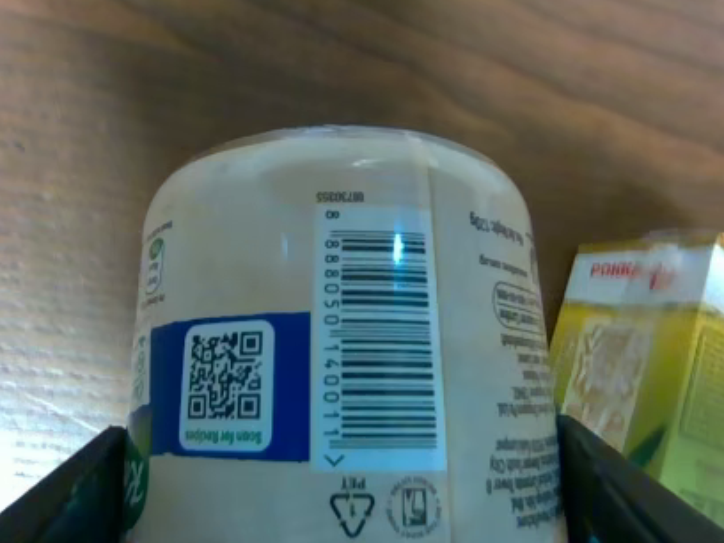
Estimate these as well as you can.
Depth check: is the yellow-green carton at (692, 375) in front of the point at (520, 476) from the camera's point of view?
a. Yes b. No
b.
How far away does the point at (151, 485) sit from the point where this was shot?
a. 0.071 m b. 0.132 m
a.
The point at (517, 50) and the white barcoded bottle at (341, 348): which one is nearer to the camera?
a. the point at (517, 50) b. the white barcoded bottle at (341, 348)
b.
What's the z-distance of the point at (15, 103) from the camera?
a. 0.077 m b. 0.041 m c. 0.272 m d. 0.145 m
d.
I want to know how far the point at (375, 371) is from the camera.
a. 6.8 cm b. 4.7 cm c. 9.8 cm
a.
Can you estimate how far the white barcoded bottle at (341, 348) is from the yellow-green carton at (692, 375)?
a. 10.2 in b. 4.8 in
b.
